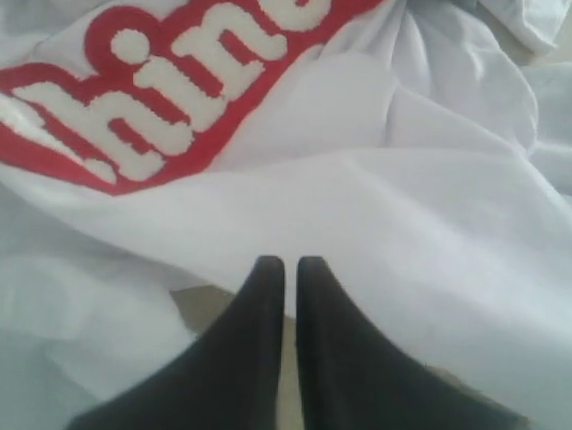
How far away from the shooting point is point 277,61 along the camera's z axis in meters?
0.259

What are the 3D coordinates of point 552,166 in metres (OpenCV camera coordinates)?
(0.145, -0.027, 0.283)

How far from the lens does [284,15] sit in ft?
0.844

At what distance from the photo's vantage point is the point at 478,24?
0.301 metres

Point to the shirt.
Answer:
(391, 192)

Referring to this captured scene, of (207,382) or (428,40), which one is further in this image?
(428,40)

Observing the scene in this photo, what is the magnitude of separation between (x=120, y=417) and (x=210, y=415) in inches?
0.40

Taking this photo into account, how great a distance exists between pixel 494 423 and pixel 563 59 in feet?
0.993

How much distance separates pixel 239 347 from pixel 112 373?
0.157 m

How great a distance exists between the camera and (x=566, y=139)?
291 mm

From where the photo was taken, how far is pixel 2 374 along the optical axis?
0.727 feet

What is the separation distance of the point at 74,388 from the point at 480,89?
245 mm

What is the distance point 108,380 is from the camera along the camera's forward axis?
22.2cm

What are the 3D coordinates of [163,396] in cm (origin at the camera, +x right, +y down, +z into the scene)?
(-1.5, 2.3, 6.9)

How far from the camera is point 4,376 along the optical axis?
0.222 metres

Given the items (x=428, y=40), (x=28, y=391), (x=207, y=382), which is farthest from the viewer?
(x=428, y=40)

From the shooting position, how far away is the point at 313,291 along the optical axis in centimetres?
10.5
